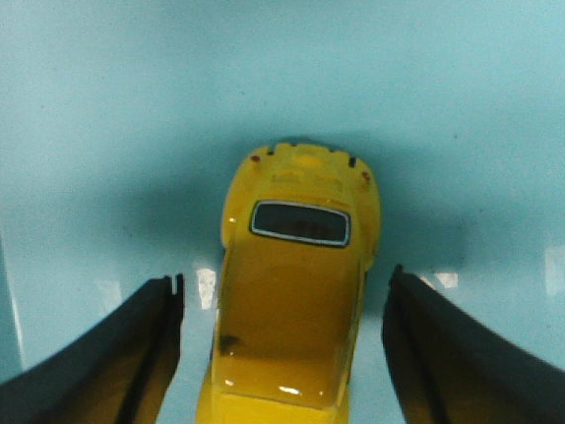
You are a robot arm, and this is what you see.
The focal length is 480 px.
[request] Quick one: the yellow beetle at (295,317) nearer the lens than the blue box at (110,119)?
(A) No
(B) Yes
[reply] B
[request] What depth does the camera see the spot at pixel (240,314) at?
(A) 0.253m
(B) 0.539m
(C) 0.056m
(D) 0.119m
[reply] D
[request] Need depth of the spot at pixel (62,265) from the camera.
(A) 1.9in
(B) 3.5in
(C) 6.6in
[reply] C
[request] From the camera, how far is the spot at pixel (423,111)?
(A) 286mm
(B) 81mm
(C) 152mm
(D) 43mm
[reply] C
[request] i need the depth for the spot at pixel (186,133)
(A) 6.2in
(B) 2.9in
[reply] A
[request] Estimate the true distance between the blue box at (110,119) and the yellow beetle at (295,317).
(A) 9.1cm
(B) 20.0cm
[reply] A
